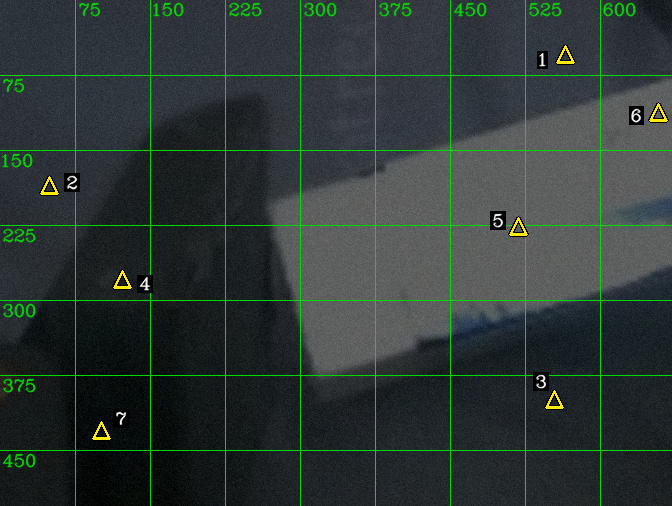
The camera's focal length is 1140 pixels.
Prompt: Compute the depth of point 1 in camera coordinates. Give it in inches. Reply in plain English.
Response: The distance between the lens and point 1 is 5.2 inches.

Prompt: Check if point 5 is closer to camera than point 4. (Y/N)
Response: N

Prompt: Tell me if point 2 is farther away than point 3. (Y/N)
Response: Y

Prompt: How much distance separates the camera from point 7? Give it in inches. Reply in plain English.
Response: From the lens, point 7 is about 2.9 inches away.

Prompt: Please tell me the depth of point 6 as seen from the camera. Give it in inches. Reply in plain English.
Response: The z-distance from the camera to point 6 is 4.0 inches.

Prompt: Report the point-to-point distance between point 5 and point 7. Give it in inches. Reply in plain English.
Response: The real-world distance between point 5 and point 7 is approximately 1.6 inches.

